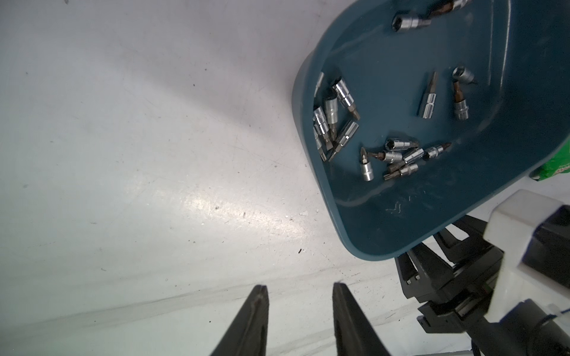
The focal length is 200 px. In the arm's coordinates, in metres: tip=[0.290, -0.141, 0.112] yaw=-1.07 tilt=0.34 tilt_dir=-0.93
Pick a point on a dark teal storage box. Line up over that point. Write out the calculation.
Dark teal storage box: pixel (507, 39)
Going straight down, the gripper lands at: (252, 193)
Offset right in the picture ≈ 0.250 m
Offset up in the picture ≈ 0.120 m
Picture right, in the arm's axes = (cos(yaw), sin(yaw)) = (cos(-1.07), sin(-1.07)) = (0.480, -0.877)
Picture up, in the arm's axes = (-sin(yaw), cos(yaw)) = (0.877, 0.480)
Move = offset right × picture right + offset up × picture up = 0.250 × (0.480, -0.877) + 0.120 × (0.877, 0.480) = (0.225, -0.162) m
Target = tip + move = (0.290, -0.141) + (0.225, -0.162) = (0.515, -0.303) m
Length of the move = √(0.225² + (-0.162)²) = 0.277 m
Lined up before moving (within 0.02 m)? 0.277 ≥ 0.02, so no
